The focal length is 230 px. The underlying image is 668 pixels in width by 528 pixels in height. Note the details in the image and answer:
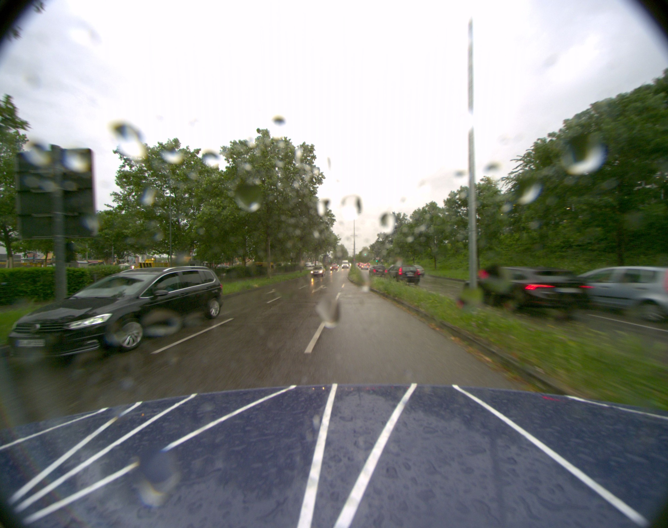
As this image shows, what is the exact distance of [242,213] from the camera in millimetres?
19021

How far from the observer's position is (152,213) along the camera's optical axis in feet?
69.4

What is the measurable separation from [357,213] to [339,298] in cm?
3057

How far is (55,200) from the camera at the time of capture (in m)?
6.84

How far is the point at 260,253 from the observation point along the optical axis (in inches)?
1582

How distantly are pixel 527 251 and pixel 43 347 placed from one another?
3889 centimetres

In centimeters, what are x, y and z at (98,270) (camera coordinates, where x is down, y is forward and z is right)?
(22, 1535, -1547)

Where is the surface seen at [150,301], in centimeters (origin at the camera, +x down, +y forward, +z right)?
(77, 518, -408)

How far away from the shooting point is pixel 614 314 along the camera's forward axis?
17.2ft

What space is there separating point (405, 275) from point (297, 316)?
33.7 feet

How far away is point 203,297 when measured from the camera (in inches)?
267

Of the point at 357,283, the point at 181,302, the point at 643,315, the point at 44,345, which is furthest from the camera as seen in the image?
the point at 357,283

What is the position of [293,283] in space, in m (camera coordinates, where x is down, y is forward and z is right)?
(1.62, 22.61, -4.04)

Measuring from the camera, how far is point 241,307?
9.74m

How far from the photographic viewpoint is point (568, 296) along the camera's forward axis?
5516mm

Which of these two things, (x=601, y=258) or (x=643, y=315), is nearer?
(x=643, y=315)

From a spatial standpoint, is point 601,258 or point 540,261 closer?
point 601,258

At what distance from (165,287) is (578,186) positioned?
21301 millimetres

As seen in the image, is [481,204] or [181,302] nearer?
[181,302]

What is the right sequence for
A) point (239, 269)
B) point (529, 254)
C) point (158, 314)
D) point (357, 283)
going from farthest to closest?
point (239, 269)
point (529, 254)
point (357, 283)
point (158, 314)

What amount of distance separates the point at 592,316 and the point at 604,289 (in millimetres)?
674

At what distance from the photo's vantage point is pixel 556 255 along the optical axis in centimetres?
2421

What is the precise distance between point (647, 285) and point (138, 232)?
30.2 metres
